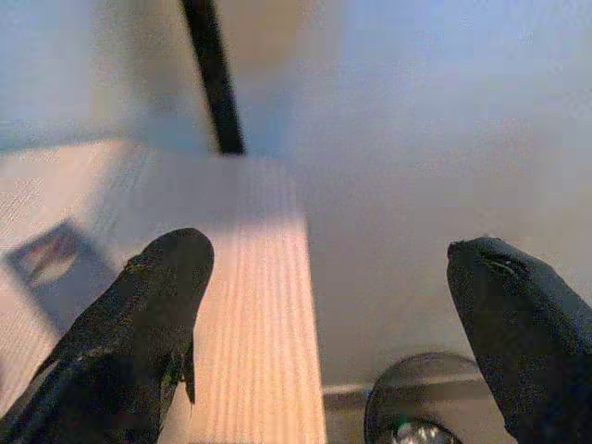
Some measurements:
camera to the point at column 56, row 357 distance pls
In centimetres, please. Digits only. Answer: 5.8
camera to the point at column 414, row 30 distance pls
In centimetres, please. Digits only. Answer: 28.3
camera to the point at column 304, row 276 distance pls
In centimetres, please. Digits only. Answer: 20.6
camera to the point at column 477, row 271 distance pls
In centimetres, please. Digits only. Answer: 8.7
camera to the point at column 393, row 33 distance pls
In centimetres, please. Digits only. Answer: 28.2
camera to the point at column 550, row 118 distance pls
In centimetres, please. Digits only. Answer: 35.1
